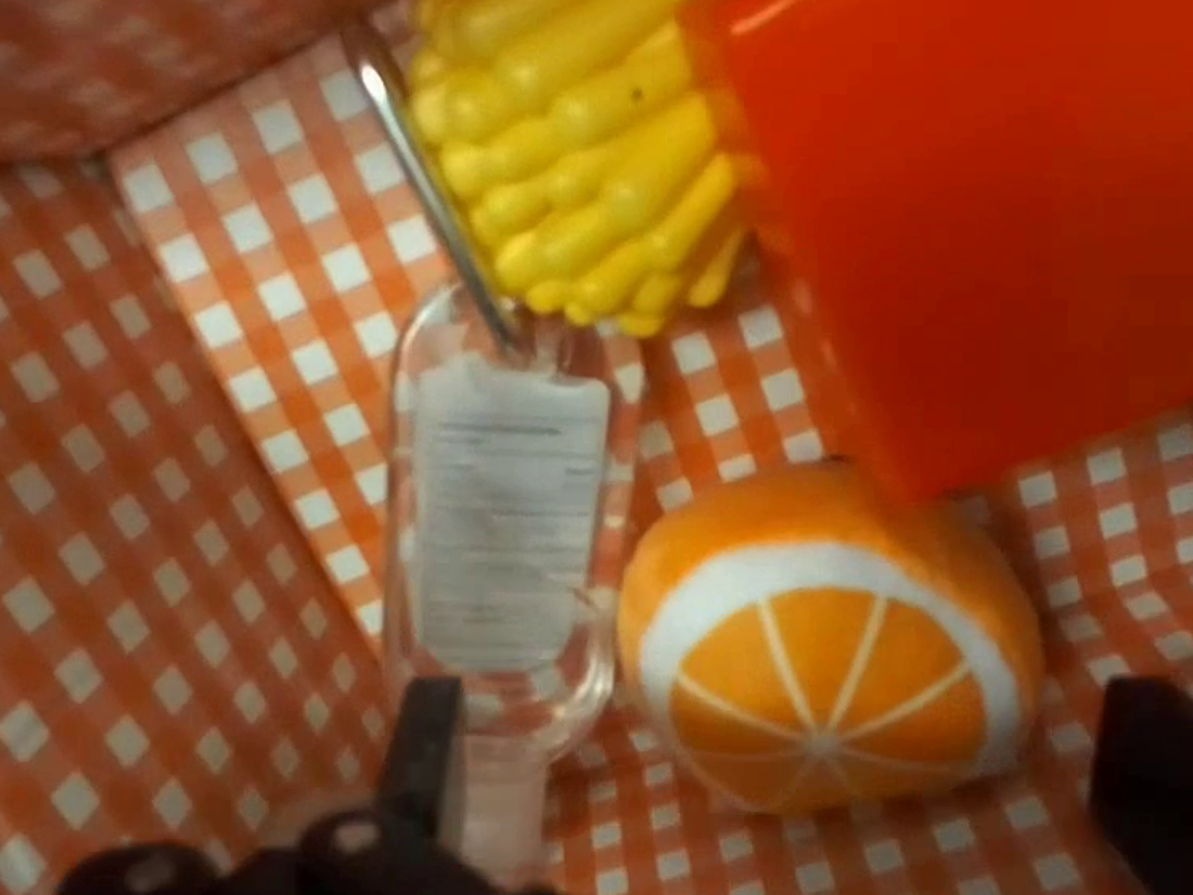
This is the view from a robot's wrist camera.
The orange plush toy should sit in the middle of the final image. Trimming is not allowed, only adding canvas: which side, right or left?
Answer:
right
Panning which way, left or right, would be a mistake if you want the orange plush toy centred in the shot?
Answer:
left
